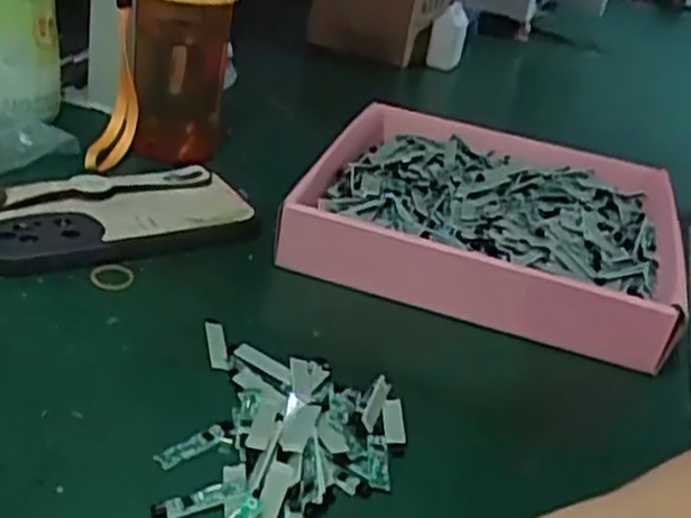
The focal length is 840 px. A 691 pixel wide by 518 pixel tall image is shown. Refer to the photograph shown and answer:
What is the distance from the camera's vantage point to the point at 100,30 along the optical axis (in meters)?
0.617

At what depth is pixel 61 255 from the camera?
433 millimetres

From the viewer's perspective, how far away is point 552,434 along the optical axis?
1.313 feet

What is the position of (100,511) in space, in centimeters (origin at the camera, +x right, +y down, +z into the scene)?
(-8.9, 9.2, 30.1)

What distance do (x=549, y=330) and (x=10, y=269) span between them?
28.2cm

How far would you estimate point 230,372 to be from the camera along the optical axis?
0.381 metres

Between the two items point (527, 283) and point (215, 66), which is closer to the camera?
point (527, 283)

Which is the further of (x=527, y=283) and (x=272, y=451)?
(x=527, y=283)

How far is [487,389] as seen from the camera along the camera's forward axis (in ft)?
1.372

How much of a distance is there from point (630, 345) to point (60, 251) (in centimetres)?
30.0

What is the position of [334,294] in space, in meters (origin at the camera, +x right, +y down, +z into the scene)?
(-0.006, 0.019, 0.463)

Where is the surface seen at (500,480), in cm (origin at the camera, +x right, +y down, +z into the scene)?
(6.6, 9.5, 36.4)

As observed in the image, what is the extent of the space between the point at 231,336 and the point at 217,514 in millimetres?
111

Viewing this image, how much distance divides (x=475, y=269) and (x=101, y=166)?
0.266 metres

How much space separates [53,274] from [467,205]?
10.76 inches

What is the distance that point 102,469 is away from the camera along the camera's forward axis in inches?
12.59

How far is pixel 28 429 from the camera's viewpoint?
1.080 ft

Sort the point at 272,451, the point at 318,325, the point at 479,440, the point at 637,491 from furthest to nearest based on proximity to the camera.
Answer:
the point at 318,325 > the point at 479,440 > the point at 272,451 > the point at 637,491

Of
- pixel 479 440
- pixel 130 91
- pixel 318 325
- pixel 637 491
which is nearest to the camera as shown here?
pixel 637 491

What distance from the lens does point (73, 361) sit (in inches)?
14.66

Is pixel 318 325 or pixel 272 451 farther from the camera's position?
pixel 318 325

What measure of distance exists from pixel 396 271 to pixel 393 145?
19.4cm

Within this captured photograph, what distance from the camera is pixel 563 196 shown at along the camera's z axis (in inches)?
22.85
